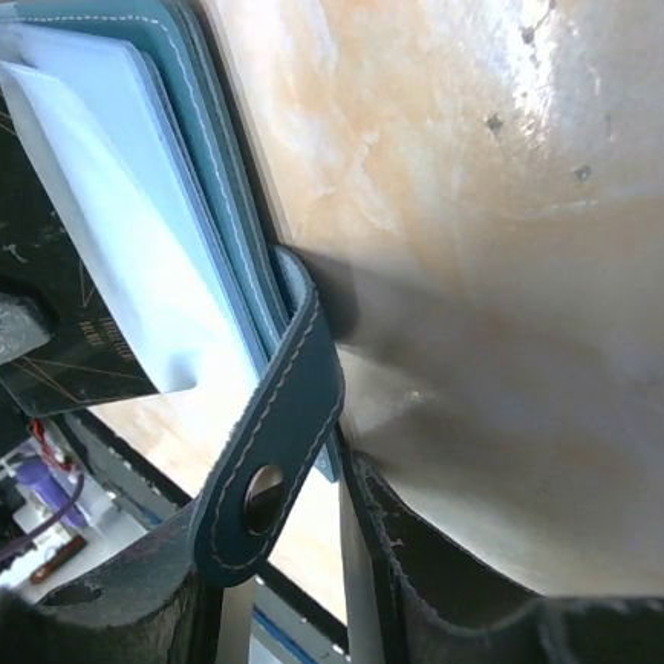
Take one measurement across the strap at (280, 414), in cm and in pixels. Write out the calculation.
Actual size ≈ 4.7 cm
Endpoints: (229, 584), (317, 296)
Size in the image = √((317 − 229)² + (584 − 296)²) = 301 px
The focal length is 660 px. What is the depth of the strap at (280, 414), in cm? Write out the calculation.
Distance = focal length × actual size ÷ size in the image = 660 × 4.7 ÷ 301 = 10.3 cm
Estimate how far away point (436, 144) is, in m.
0.076
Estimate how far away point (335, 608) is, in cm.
25.4
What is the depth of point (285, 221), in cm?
10.9
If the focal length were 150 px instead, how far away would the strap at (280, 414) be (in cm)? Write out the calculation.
Distance = focal length × actual size ÷ size in the image = 150 × 4.7 ÷ 301 = 2.3 cm
